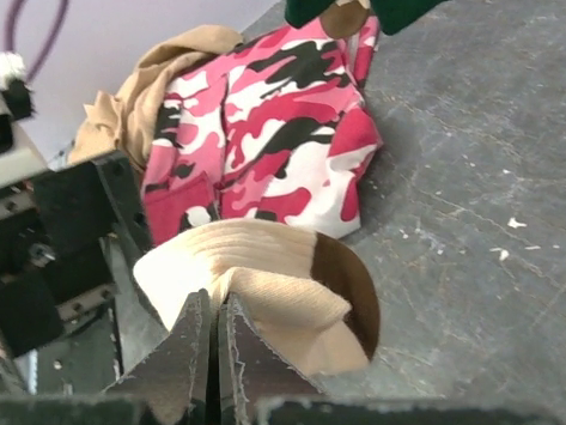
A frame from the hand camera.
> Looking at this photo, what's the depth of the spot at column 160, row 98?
617 millimetres
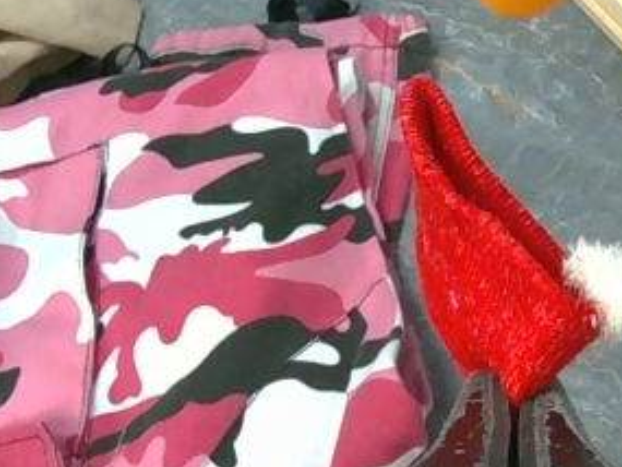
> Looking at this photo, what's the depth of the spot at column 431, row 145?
162 millimetres
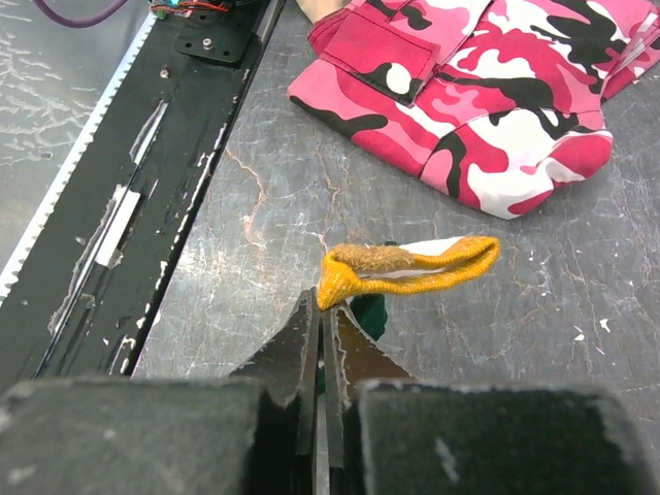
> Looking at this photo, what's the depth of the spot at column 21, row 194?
386 millimetres
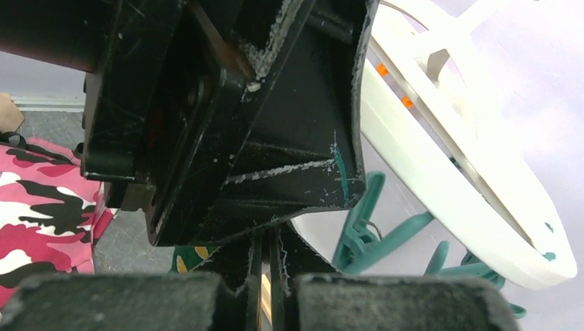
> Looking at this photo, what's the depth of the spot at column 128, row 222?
542 millimetres
